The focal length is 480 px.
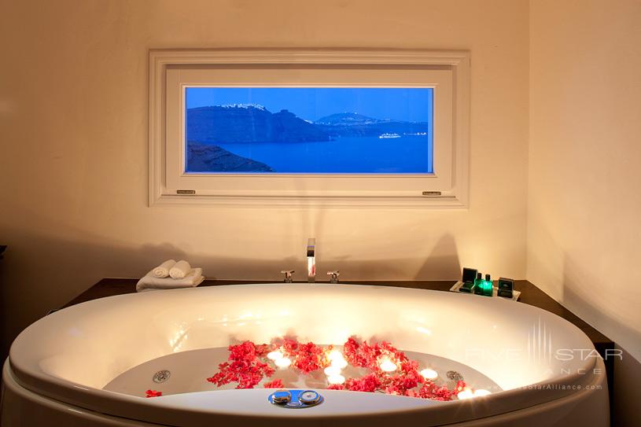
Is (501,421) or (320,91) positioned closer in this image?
(501,421)

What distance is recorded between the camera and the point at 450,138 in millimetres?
2338

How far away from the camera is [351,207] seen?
7.71 ft

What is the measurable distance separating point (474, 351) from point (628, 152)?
33.6 inches

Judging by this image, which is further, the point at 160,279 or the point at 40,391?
the point at 160,279

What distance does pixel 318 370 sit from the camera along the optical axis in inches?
70.9

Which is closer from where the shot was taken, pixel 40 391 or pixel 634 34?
pixel 40 391

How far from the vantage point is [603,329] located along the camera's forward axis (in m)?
1.70

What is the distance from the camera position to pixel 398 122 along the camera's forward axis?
97.5 inches

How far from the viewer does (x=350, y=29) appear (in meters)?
2.30

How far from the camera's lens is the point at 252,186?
7.79 ft

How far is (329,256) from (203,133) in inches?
35.8

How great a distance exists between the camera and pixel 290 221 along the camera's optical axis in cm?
236

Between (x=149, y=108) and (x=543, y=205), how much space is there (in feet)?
6.25

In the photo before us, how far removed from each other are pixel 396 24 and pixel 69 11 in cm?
156

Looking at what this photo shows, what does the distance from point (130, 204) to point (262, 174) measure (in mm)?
658

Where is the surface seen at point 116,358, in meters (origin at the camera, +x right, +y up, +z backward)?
(-0.73, -0.52, -1.73)

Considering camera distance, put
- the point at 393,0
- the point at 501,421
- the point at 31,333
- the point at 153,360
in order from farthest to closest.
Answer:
the point at 393,0 → the point at 153,360 → the point at 31,333 → the point at 501,421

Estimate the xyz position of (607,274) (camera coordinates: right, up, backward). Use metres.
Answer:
(1.00, -0.21, -1.68)

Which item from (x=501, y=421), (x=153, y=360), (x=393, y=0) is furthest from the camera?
(x=393, y=0)

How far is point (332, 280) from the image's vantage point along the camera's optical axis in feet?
7.09

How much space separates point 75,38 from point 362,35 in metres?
1.38

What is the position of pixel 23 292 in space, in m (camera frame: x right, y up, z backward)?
(-1.48, -0.40, -2.40)
